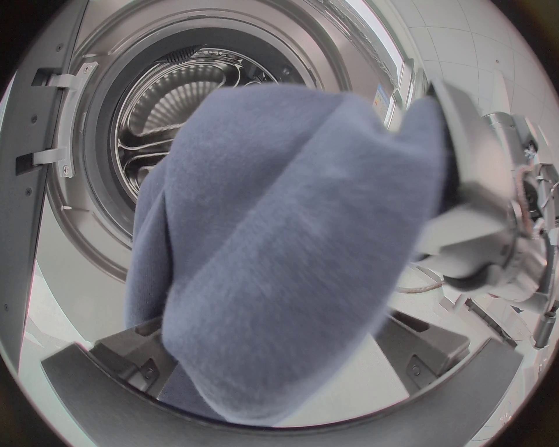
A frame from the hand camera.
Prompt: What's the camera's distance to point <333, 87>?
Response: About 18 cm

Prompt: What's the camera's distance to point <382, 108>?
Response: About 24 cm

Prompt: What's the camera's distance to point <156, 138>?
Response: About 30 cm

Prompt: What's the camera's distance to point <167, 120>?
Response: About 29 cm

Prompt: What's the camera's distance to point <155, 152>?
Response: About 31 cm

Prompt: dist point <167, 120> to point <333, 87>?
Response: About 40 cm

